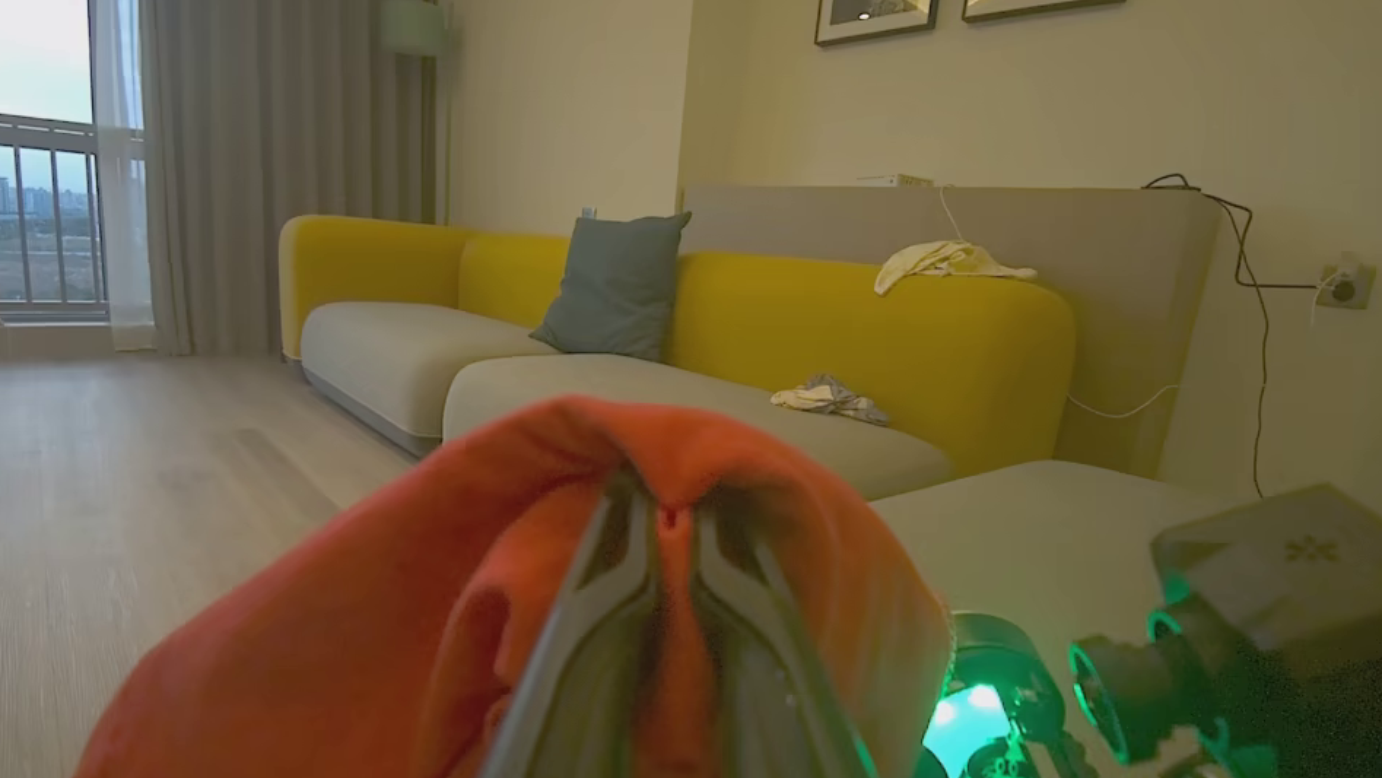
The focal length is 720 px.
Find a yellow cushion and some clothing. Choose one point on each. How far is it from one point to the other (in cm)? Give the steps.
Yellow cushion: pixel (955, 346), depth ≈ 144.3 cm
Clothing: pixel (825, 397), depth ≈ 144.8 cm
Difference in the image plane ≈ 28.2 cm
Depth difference = 144.8 − 144.3 = 0.5 cm
Distance = √(difference in the image plane² + depth difference²) = √(28.2² + 0.5²) = 28.2 cm
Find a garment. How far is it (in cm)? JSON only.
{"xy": [928, 259], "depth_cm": 158.7}
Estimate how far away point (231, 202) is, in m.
3.061
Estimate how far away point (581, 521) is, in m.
0.103
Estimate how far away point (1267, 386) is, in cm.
145.5
